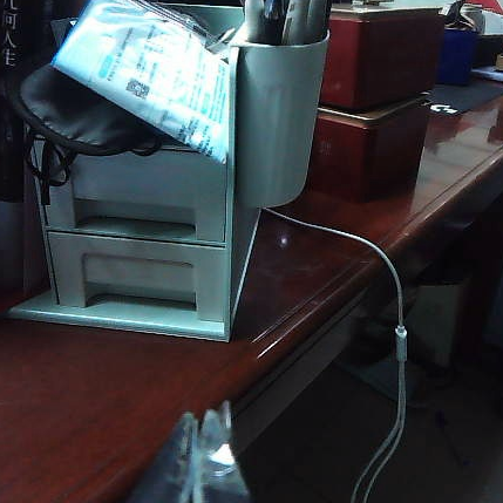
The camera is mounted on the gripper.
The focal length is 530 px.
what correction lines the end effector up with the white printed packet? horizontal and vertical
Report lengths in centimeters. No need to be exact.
left: 6 cm / up: 1 cm
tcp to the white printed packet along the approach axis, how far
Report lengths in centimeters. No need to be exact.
23 cm
